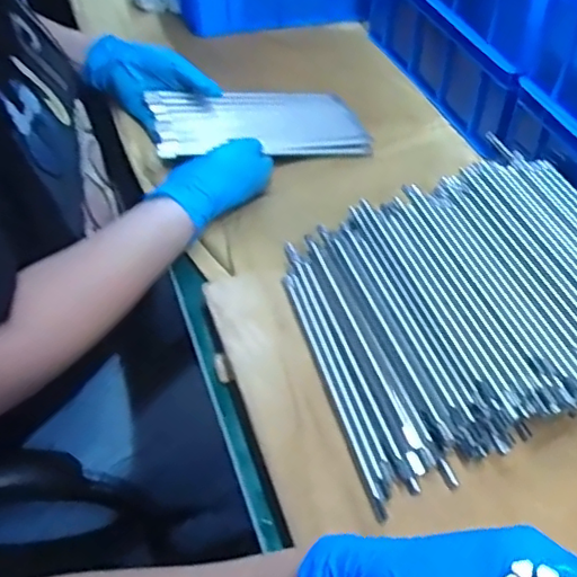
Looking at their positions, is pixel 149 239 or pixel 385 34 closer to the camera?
pixel 149 239

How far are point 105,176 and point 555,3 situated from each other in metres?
0.51

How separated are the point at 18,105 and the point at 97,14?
441mm

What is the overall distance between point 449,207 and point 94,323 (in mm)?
324

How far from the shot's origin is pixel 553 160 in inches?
24.97

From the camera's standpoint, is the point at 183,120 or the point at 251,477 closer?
the point at 251,477

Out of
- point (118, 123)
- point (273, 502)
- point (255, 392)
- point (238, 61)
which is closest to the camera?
point (273, 502)

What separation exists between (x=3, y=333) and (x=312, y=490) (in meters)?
0.24

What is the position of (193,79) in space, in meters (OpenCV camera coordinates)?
(-0.103, -0.241, 0.748)

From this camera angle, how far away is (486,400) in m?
0.47

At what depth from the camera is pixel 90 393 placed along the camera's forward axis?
2.357 feet

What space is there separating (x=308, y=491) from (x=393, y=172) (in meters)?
0.39

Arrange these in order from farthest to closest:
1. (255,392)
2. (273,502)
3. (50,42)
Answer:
(50,42) > (255,392) > (273,502)

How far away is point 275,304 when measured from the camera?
0.57 meters

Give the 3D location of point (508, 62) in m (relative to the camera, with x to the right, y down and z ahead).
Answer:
(0.240, -0.246, 0.647)

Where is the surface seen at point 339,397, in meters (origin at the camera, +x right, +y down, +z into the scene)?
(0.045, 0.087, 0.516)

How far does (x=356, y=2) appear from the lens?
96.0 cm

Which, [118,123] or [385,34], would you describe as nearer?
[118,123]

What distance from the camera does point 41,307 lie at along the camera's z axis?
1.671 ft

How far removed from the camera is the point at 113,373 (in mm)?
731

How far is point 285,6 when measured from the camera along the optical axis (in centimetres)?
93.3

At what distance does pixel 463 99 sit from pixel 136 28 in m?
0.46

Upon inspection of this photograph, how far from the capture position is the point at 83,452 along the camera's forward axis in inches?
27.44
